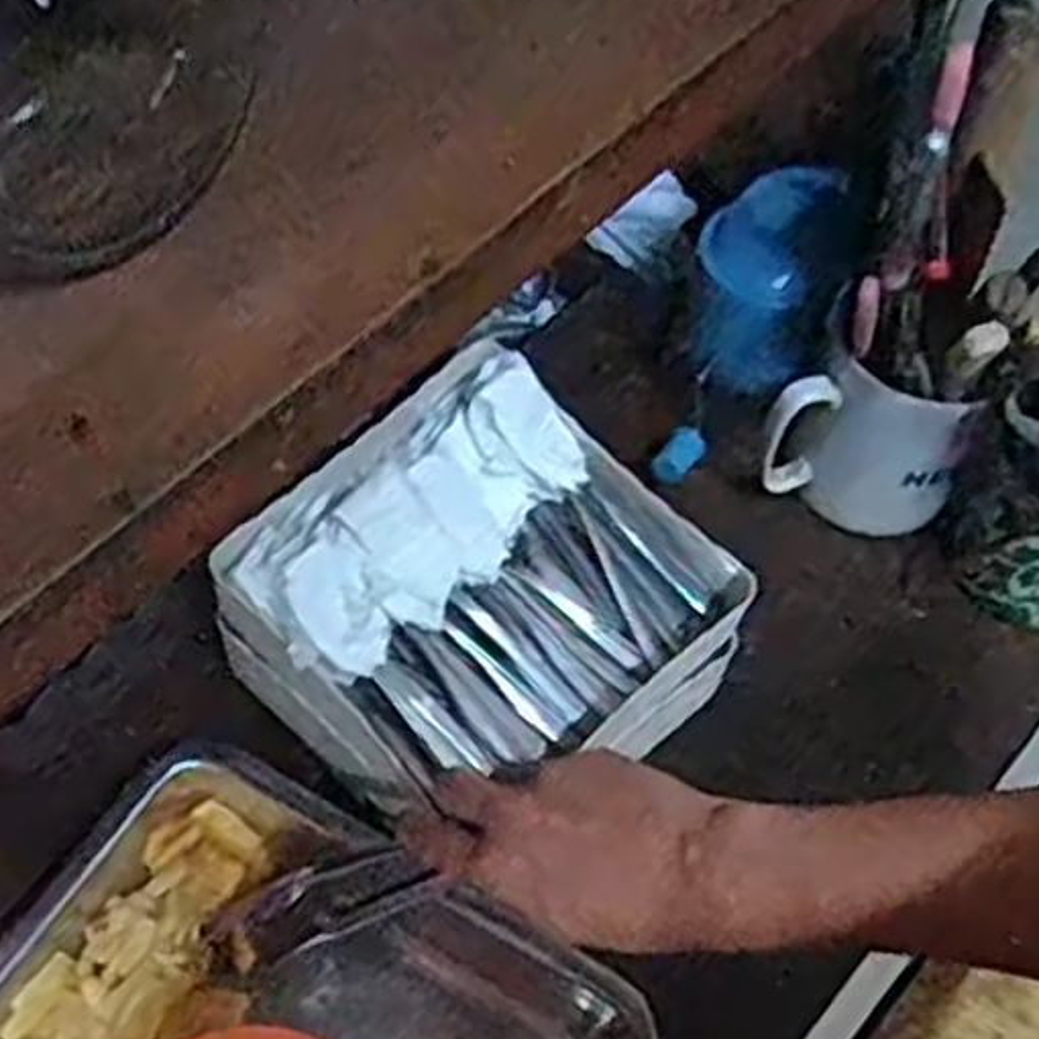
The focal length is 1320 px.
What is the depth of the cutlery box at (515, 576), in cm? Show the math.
Edges: (334, 455), (639, 759)
True span ≈ 23.0 cm
Span in the image = √((639 − 334)² + (759 − 455)²) = 431 px
Depth = focal length × true span ÷ span in the image = 1320 × 23.0 ÷ 431 = 70.4 cm
